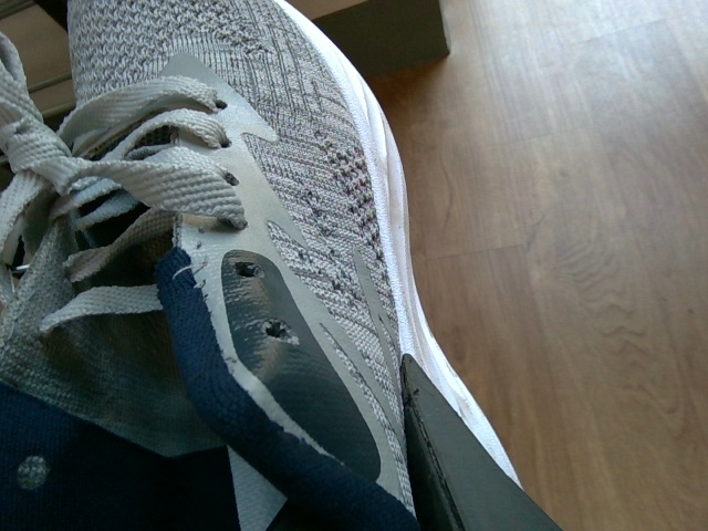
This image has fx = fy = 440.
depth reading for the spot at <178, 25>: 121 millimetres.
depth reading for the spot at <260, 195>: 82 millimetres.
depth reading for the spot at <301, 268>: 76 millimetres.
depth reading for the spot at <259, 43>: 119 millimetres.
depth reading for the spot at <60, 350>: 84 millimetres.
depth reading for the spot at <656, 138>: 532 millimetres.
